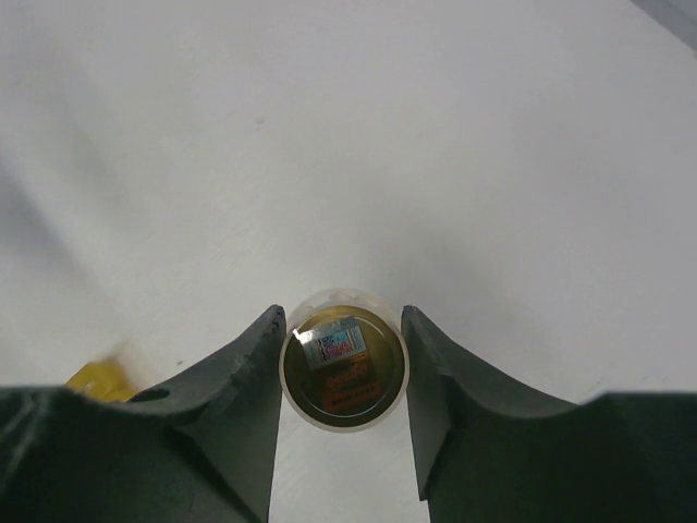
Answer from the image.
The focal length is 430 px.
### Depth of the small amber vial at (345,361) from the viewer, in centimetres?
12.7 centimetres

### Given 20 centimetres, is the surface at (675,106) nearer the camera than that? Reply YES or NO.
NO

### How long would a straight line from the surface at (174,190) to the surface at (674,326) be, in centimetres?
40.2 centimetres

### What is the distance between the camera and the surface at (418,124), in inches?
13.6 inches

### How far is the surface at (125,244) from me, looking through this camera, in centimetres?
35.4 centimetres

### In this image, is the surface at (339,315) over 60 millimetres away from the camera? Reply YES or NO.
YES

